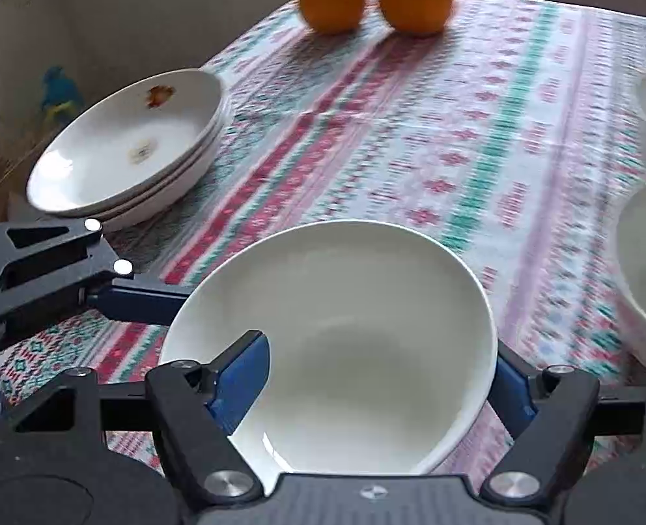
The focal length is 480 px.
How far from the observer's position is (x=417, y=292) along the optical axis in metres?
0.16

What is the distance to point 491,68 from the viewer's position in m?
0.38

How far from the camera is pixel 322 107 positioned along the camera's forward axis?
1.279 ft

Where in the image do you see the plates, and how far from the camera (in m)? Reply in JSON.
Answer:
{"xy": [129, 150], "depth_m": 0.412}

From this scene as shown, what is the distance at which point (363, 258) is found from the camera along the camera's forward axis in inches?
6.84

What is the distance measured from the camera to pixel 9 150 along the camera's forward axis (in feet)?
4.59

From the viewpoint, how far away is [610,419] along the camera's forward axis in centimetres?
8.0

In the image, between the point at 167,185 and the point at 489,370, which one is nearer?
the point at 489,370

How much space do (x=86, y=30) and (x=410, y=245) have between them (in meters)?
1.96

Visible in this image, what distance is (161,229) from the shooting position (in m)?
0.33

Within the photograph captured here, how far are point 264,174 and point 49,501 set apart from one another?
0.31 meters

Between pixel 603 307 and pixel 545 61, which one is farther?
pixel 545 61

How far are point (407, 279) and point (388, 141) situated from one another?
0.20m

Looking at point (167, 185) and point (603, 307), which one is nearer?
point (603, 307)

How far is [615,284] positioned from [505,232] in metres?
0.10

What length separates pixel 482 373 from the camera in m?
0.12

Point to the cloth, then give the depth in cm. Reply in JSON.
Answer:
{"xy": [390, 124], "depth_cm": 35.2}

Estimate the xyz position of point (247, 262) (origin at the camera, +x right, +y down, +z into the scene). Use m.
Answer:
(-0.027, 0.000, 0.174)

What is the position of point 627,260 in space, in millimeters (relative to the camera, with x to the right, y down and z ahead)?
(139, 1, 192)
